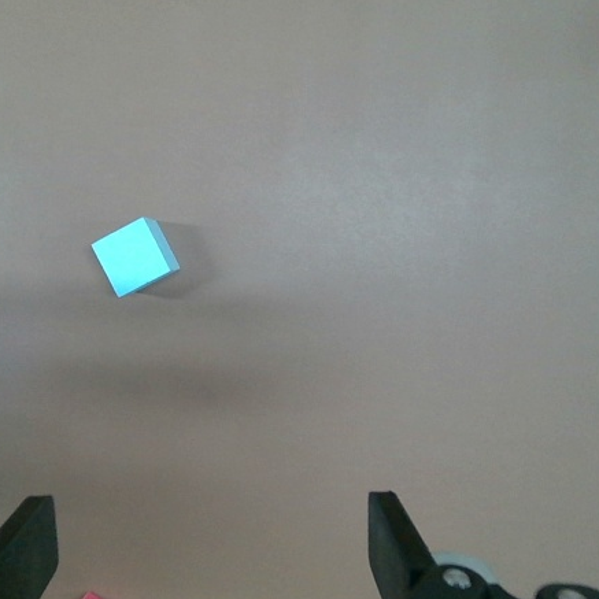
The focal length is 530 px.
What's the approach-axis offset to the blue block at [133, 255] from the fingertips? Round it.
Close to 14in.

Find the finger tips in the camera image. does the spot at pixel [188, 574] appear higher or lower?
In the camera image, the spot at pixel [188, 574] appears lower than the finger tips.

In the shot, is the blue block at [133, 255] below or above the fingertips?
The blue block at [133, 255] appears above the fingertips in the shot.

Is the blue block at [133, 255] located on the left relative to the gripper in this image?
Yes

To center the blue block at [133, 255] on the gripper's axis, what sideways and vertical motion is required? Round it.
You'd move 4in to the left and 3in up.

